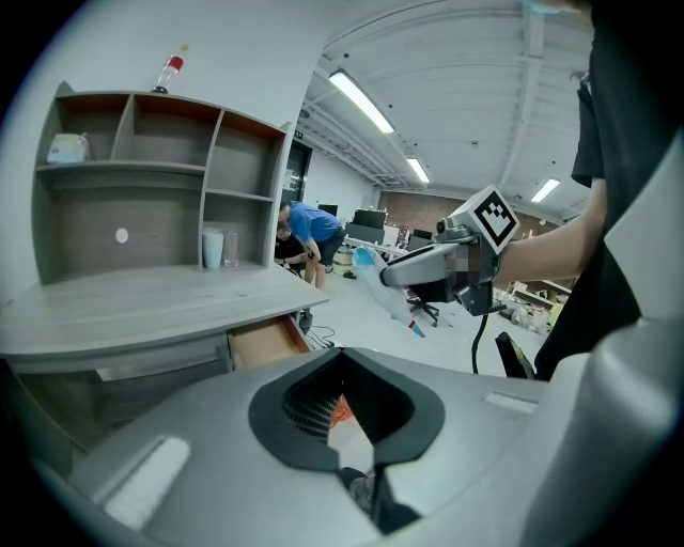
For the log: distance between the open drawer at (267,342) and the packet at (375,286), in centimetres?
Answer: about 39.1 centimetres
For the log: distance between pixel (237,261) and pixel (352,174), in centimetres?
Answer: about 485.8 centimetres
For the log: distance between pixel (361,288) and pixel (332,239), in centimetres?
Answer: about 124.6 centimetres
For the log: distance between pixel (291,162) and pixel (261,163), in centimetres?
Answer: about 348.3 centimetres
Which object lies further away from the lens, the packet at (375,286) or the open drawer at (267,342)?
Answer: the open drawer
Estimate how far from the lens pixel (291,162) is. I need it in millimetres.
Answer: about 3261 millimetres
